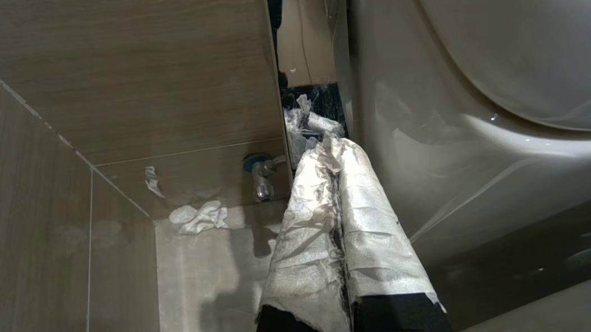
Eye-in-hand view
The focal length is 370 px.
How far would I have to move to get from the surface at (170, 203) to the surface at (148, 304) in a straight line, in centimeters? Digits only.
19.3
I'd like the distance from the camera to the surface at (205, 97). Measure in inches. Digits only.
17.8
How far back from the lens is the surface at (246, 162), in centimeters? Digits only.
59.8
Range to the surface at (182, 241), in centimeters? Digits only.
78.1
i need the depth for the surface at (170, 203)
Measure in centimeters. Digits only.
72.8
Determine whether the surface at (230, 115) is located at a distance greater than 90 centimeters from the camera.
Nope.
